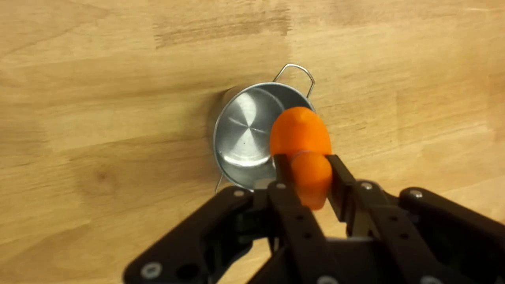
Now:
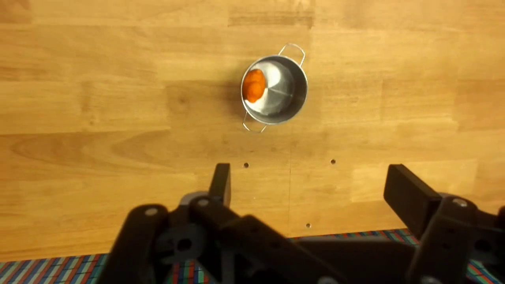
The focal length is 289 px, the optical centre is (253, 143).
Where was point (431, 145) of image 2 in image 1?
[465, 166]
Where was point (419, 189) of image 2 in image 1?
on the gripper
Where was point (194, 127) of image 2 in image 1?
[131, 211]
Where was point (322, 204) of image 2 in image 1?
hidden
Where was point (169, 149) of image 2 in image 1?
[96, 253]
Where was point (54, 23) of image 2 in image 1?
out of view
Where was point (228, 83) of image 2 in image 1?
[174, 136]
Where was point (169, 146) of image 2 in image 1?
[95, 248]
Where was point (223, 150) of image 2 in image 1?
hidden
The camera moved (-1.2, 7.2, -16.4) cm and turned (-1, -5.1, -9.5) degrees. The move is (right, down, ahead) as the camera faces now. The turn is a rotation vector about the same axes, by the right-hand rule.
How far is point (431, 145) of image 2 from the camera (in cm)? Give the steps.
Same point in image 1: (465, 166)
Lens distortion: small
Corrected for the turn = (465, 166) rotated by (1, 5.1, 9.5) degrees = (500, 202)
Disparity in x = 500 - 431 = 69 px
Pixels from centre = 500 - 253 = 247 px
Depth = (focal length · move right - pixels from centre · move ahead) / disparity = (289 · (-1.2) - 247 · (-16.4)) / 69 = (-346.8 - (-4050.8)) / 69 = 3704 / 69 = 53.7 cm
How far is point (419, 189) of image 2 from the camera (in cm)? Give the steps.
Same point in image 1: it moves with the camera, so can't triangulate
Estimated depth ≈ 12.9 cm
